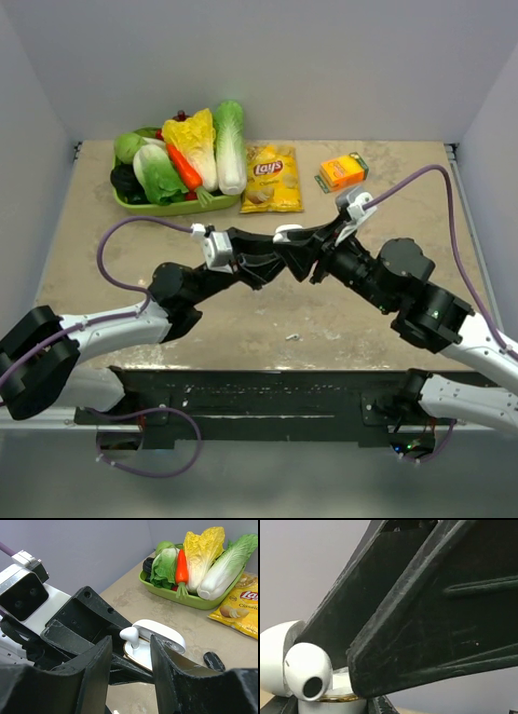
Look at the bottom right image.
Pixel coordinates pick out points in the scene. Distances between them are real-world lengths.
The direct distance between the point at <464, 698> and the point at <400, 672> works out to 67.3 centimetres.
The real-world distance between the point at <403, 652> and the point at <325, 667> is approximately 2.7 centimetres.
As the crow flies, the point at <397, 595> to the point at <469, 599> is 2.2 centimetres.
